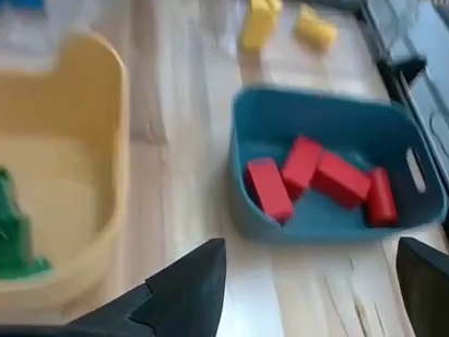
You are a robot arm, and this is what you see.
sideways move to the yellow tray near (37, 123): Left 21.8 centimeters
vertical aim offset for the yellow tray, gripper frame: Up 0.7 centimeters
TCP approach distance the yellow tray: 21.4 centimeters
